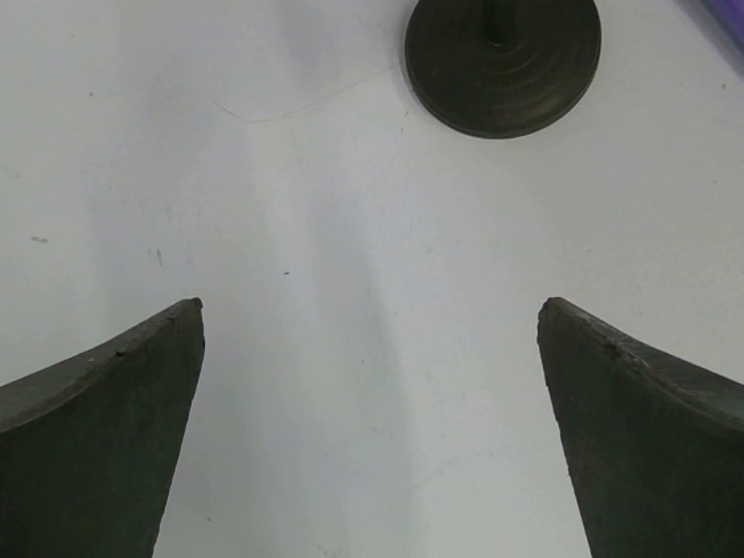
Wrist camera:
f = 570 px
TCP lateral offset to the black round-base stand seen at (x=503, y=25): 7 centimeters right
remaining TCP advance to the black round-base stand: 19 centimeters
